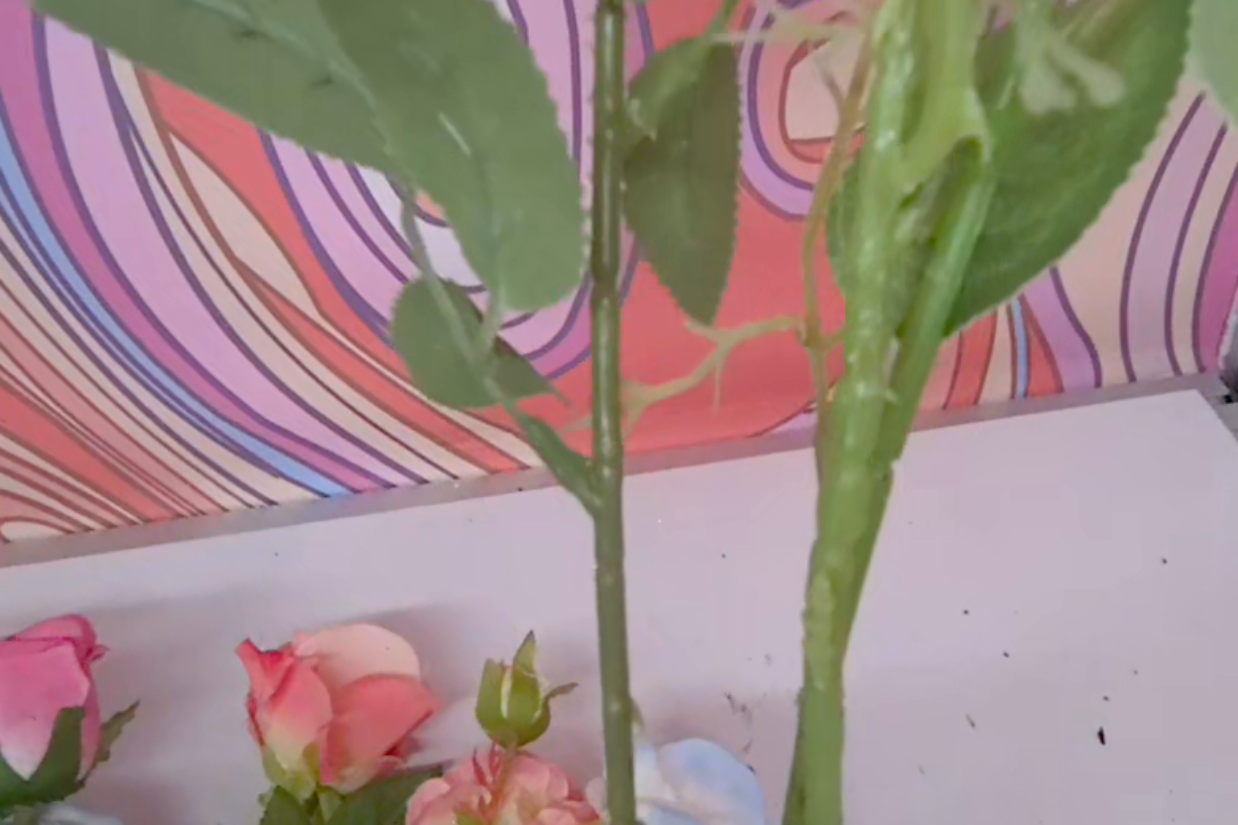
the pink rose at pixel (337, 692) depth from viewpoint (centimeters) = 41
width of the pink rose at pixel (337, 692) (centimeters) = 7
